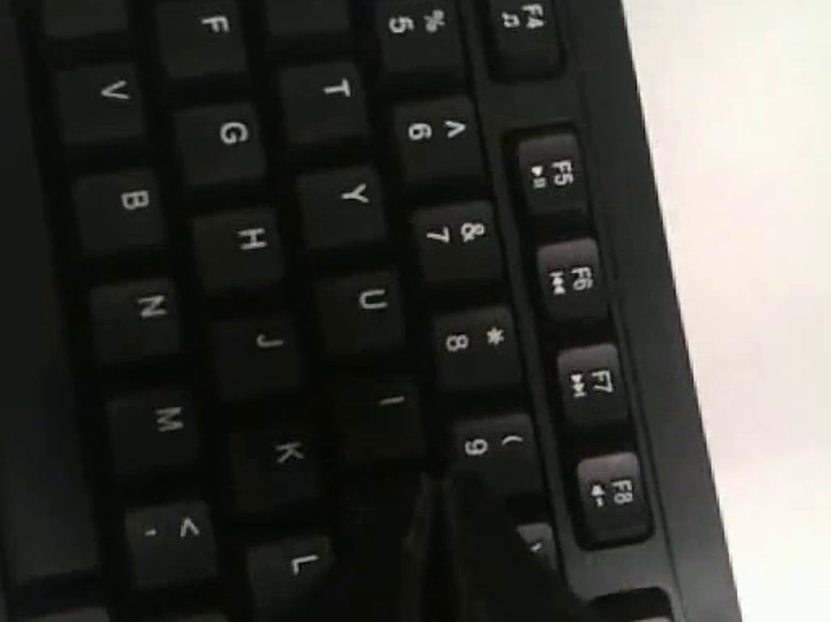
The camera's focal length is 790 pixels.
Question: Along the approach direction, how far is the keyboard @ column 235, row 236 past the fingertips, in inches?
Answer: 1.5 in

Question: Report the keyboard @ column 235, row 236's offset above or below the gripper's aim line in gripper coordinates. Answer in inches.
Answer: 1.7 in up

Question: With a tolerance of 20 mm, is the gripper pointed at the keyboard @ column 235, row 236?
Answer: no

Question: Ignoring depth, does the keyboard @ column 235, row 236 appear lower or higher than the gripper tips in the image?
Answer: higher

